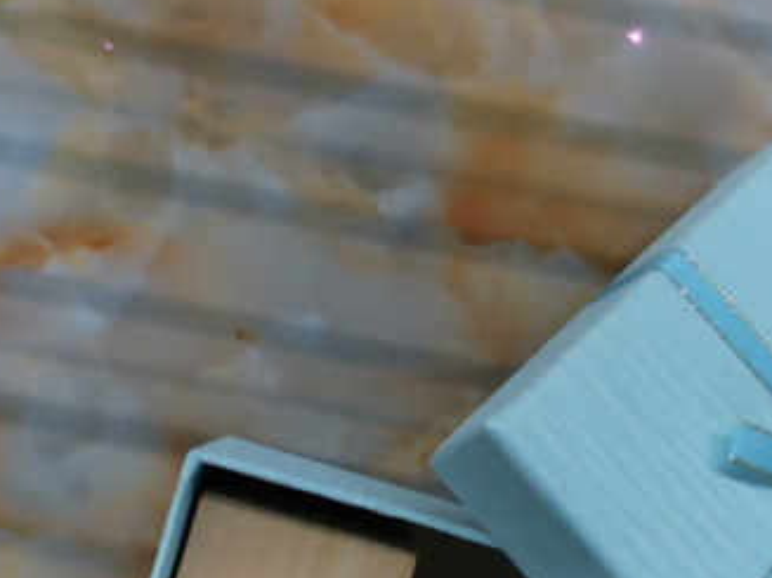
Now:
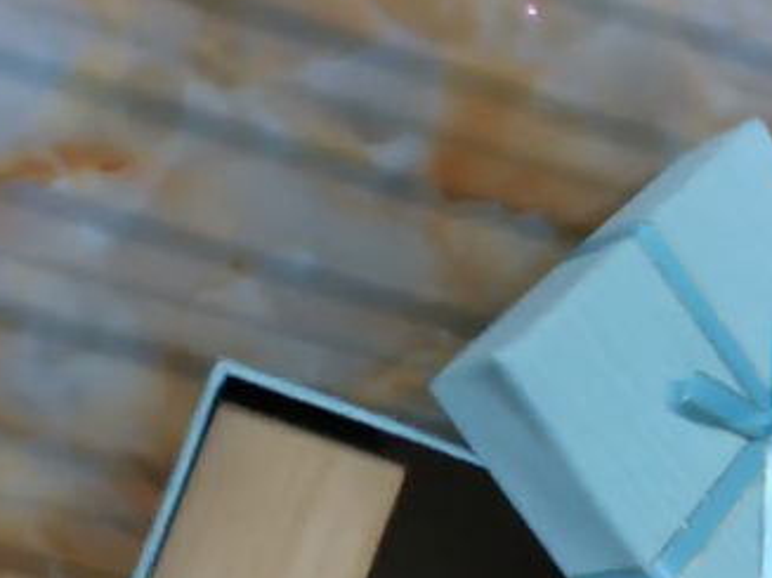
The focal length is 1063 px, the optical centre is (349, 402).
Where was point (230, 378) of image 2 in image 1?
[206, 466]
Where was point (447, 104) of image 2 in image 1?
[458, 141]
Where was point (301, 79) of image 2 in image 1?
[295, 131]
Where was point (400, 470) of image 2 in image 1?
[410, 557]
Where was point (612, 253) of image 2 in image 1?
[632, 291]
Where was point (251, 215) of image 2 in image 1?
[252, 282]
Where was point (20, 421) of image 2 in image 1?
[24, 519]
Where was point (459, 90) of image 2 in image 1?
[470, 125]
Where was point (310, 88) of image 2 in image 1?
[306, 140]
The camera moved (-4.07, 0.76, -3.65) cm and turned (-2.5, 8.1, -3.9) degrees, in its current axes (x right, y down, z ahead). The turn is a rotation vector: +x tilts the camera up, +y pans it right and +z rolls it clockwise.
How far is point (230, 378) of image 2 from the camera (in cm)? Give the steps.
Same point in image 1: (206, 466)
Lens distortion: small
Corrected for the turn = (206, 466) rotated by (2.5, -8.1, 3.9) degrees = (47, 405)
Shift in x = 47 - 230 = -183 px
Pixels from centre = 47 - 349 = -302 px
Depth = (focal length * move right - pixels from centre * move ahead) / shift = (1063 * (-4.07) - (-302) * (-3.65)) / (-183) = (-4326.41 - 1102.3) / (-183) = -5428.71 / (-183) = 29.7 cm
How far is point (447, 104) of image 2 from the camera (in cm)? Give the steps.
Same point in image 1: (458, 141)
Lens distortion: small
Corrected for the turn = (458, 141) rotated by (2.5, -8.1, 3.9) degrees = (327, 96)
Shift in x = 327 - 447 = -120 px
Pixels from centre = 327 - 349 = -22 px
Depth = (focal length * move right - pixels from centre * move ahead) / shift = (1063 * (-4.07) - (-22) * (-3.65)) / (-120) = (-4326.41 - 80.3) / (-120) = -4406.71 / (-120) = 36.7 cm
